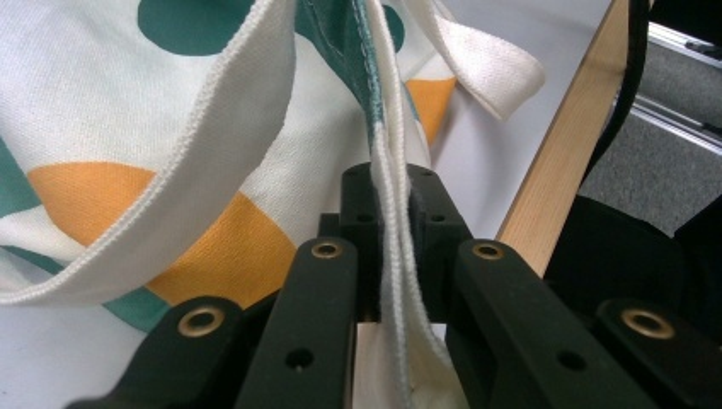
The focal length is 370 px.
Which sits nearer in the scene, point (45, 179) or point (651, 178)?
point (45, 179)

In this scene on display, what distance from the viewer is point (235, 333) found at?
5.9cm

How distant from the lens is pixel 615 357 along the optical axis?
0.057 meters

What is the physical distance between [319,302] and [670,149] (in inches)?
53.61

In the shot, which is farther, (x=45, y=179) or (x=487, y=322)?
(x=45, y=179)

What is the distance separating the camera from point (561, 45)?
0.257 metres

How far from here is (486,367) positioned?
0.065 m

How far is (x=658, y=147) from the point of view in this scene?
1.064 meters

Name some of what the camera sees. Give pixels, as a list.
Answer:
- loose white strap (212, 171)

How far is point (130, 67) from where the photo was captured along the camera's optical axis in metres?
0.146

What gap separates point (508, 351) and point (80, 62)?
16.5 centimetres

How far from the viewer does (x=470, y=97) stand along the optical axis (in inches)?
9.07

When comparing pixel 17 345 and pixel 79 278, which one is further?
pixel 17 345

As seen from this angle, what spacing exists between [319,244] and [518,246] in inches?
5.68

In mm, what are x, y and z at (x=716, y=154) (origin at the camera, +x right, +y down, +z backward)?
(1028, -146, -1064)

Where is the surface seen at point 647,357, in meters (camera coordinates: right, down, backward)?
(0.042, 0.022, -0.053)

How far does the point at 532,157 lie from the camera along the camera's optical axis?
211mm

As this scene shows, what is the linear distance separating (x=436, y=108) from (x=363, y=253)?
0.148 metres
